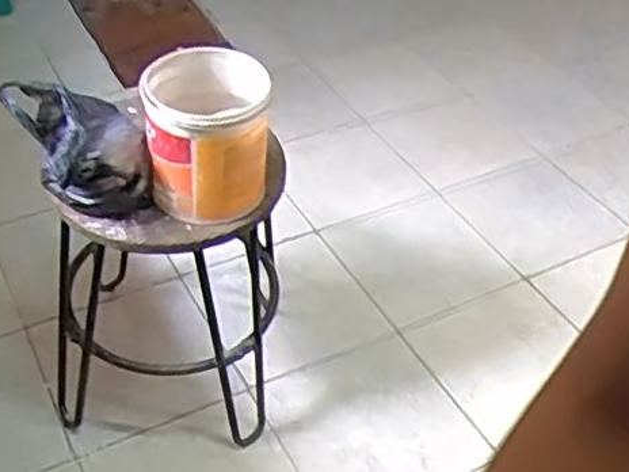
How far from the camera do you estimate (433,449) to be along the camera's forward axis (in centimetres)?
129.3

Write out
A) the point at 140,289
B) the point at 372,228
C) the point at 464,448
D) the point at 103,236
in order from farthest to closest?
1. the point at 372,228
2. the point at 140,289
3. the point at 464,448
4. the point at 103,236

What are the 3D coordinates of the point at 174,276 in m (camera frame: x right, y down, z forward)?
(-0.270, 0.077, 1.600)

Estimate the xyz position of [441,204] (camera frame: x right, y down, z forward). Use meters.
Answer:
(0.269, -0.068, 1.793)

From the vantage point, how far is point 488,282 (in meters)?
1.624

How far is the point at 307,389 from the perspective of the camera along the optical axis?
4.698 ft

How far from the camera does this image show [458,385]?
135.6 centimetres

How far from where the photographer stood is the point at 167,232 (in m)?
1.040

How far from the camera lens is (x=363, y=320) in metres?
1.570

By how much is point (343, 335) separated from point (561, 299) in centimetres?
38.4

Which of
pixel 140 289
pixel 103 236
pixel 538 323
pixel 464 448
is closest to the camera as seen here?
pixel 103 236

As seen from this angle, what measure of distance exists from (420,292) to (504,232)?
19.9 centimetres

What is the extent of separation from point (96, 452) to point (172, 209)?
1.588ft

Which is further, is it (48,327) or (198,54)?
(48,327)

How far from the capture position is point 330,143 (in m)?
1.922

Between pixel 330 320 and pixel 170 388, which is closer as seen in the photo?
pixel 170 388

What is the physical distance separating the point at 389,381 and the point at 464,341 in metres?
0.148

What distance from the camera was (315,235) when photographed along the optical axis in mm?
1763

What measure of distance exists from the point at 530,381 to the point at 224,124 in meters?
0.669

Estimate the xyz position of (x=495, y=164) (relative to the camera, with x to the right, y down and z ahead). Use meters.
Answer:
(0.401, -0.158, 1.879)

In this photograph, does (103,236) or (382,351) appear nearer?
(103,236)

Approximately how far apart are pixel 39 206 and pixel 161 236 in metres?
0.815

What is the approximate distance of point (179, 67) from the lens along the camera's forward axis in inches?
41.30
